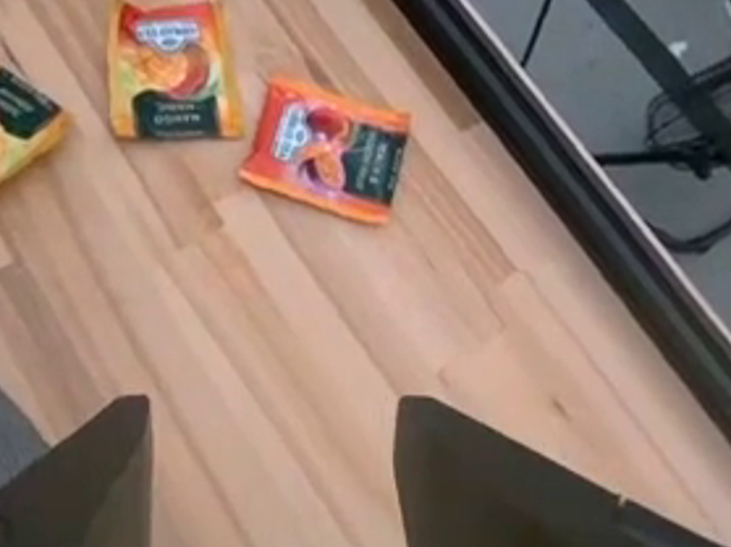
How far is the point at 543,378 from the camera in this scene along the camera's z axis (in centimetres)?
42.5

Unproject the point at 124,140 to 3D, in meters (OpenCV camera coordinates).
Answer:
(-0.119, -0.066, 0.407)

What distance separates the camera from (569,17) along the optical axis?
1659 mm

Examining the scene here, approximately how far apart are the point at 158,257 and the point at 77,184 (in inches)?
2.12

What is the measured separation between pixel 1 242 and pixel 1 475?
0.107 meters

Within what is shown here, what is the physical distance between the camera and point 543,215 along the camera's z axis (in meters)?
0.460

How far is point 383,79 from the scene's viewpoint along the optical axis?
46.4 centimetres

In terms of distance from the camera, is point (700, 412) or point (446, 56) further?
point (446, 56)

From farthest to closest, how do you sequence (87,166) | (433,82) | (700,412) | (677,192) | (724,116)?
1. (677,192)
2. (724,116)
3. (433,82)
4. (700,412)
5. (87,166)

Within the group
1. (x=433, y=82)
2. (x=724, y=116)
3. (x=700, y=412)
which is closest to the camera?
(x=700, y=412)

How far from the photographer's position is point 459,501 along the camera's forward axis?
0.297 feet

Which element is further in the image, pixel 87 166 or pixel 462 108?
pixel 462 108

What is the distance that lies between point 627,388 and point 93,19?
1.065 feet

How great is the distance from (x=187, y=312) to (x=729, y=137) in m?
1.031

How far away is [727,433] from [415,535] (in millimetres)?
377

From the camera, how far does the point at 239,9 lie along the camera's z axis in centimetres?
45.5

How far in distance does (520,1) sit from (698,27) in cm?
34.7

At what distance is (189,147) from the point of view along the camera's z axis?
1.365 ft

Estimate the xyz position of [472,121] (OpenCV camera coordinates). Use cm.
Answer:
(5.4, -8.0, 47.0)

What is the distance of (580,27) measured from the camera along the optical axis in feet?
5.437

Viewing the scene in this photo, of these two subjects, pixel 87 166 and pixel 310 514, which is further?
pixel 87 166

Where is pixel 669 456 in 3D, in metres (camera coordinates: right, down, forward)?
(0.139, 0.086, 0.429)

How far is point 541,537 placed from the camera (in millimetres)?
76
